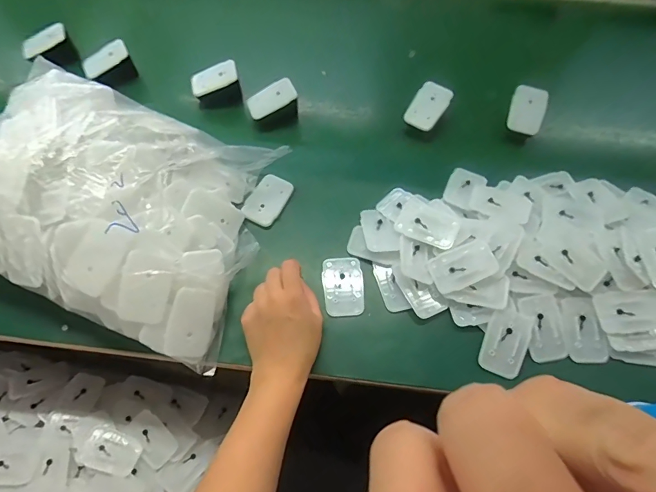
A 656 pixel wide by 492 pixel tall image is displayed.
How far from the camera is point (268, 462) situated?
0.335 meters

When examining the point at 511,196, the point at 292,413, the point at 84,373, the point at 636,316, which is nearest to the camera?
the point at 292,413

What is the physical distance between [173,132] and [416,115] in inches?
12.47

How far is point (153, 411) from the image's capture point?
55.1 cm

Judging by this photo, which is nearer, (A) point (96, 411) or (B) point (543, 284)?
(B) point (543, 284)

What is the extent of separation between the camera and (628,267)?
0.438 metres

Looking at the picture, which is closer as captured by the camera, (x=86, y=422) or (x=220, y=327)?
(x=220, y=327)

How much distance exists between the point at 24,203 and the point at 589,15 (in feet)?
2.907

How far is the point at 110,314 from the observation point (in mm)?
391

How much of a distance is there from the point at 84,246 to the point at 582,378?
1.712 ft

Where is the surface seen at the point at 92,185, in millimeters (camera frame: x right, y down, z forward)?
(-229, -59, 392)

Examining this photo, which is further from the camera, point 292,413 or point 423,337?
point 423,337

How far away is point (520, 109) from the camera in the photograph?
0.557 meters

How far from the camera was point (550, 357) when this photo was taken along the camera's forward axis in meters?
0.431

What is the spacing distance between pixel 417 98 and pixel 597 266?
0.310m

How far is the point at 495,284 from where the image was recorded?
17.25 inches

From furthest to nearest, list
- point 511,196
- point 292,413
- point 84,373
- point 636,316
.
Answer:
point 84,373 > point 511,196 > point 636,316 > point 292,413

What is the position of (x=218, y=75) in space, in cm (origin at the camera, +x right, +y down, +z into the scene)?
(-15.5, -24.1, 57.2)

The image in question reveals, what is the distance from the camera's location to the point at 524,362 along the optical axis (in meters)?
0.426

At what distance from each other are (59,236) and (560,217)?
542 millimetres

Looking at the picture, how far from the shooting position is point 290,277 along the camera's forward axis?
422 mm

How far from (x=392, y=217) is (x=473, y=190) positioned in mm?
113

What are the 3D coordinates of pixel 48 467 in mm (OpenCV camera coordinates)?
(-339, 269, 489)
